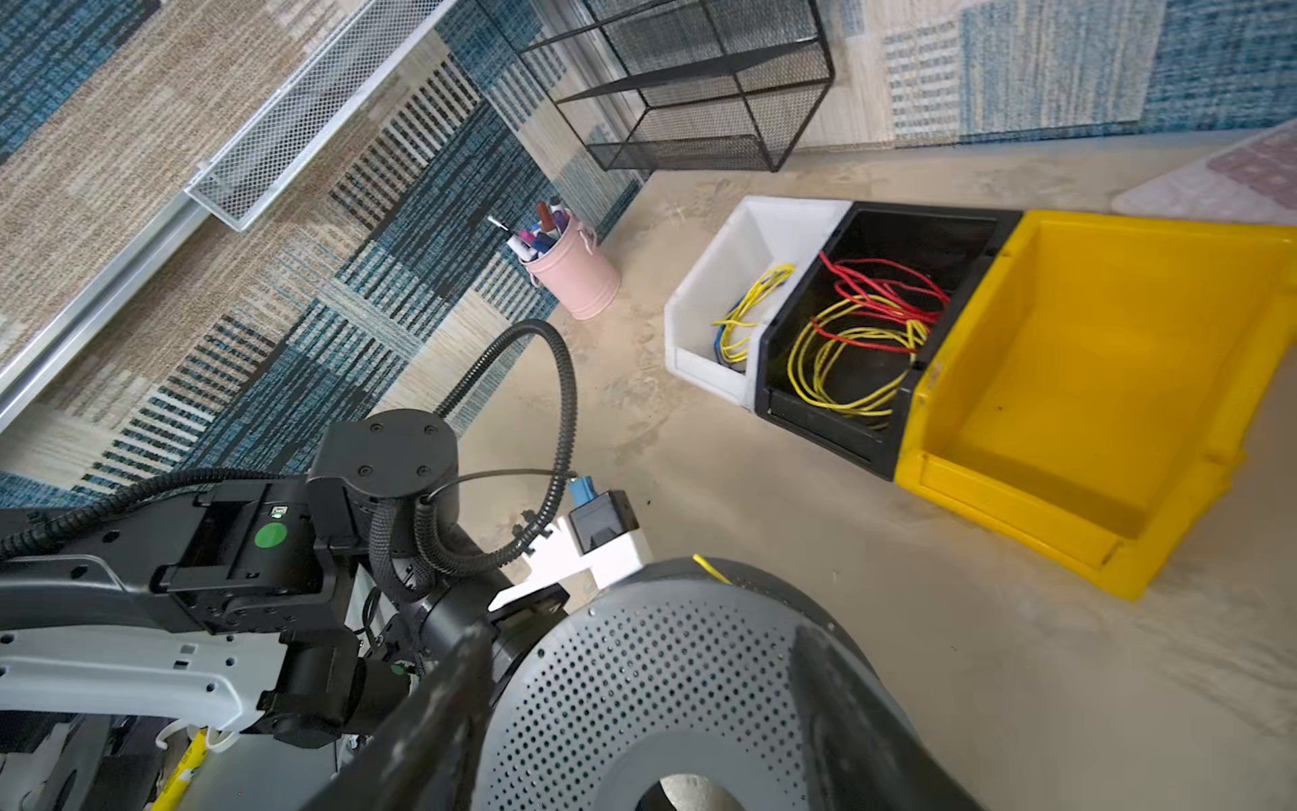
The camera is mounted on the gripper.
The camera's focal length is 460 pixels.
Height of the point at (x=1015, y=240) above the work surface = 8.1 cm
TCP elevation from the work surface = 26.7 cm
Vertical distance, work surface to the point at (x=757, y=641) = 15.4 cm
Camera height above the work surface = 35.6 cm
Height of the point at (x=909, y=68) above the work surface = 6.2 cm
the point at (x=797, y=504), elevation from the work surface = 0.0 cm
